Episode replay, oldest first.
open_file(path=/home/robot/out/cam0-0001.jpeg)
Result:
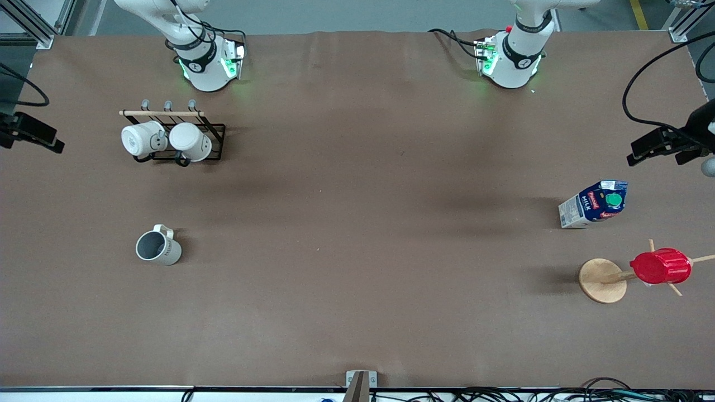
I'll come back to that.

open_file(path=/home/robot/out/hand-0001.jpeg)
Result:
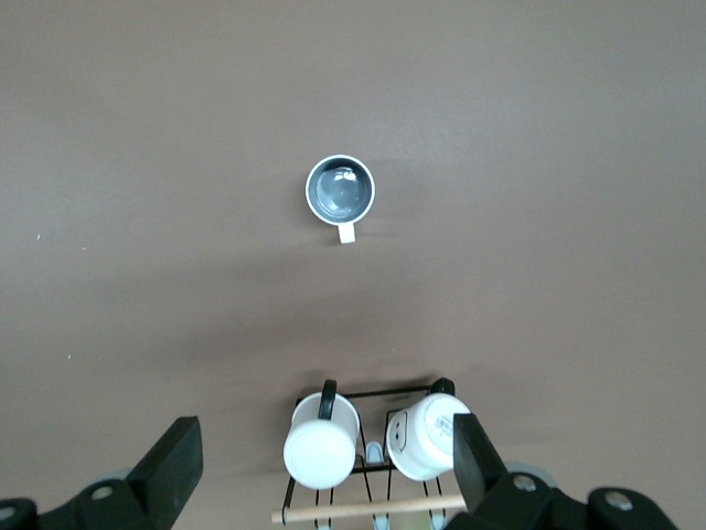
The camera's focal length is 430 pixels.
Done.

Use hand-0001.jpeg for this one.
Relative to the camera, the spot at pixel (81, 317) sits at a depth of 633mm.
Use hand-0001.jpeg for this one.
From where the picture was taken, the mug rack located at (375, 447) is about 510mm away.
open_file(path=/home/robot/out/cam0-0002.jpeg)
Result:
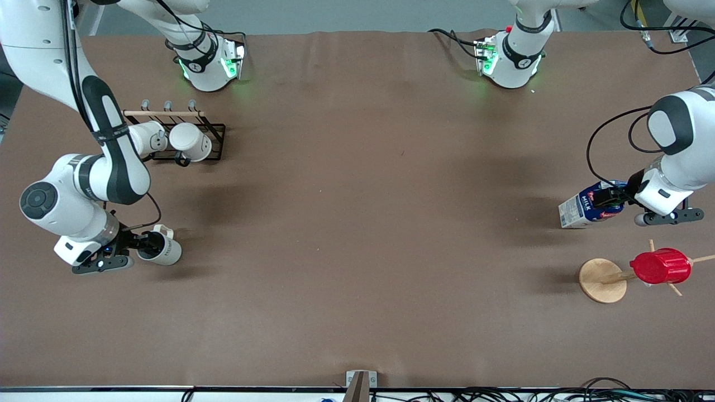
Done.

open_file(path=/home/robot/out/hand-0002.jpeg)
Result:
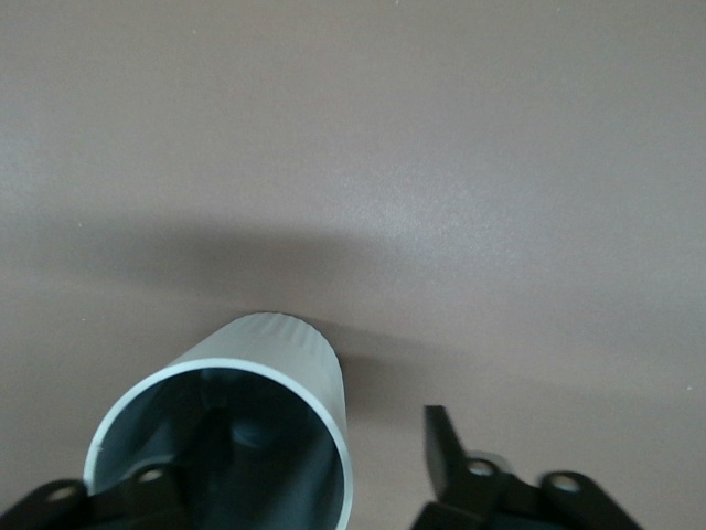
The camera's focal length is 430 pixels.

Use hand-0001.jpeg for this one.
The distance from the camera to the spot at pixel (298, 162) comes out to 592mm.
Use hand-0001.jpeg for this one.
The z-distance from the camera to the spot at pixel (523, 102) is 575mm.
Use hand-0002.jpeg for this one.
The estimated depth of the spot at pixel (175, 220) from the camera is 211mm.
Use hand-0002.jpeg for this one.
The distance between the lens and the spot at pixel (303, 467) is 196mm.
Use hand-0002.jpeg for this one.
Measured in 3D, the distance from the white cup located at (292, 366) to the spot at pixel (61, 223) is 149mm.
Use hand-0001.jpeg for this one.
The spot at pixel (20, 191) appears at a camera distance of 601mm.
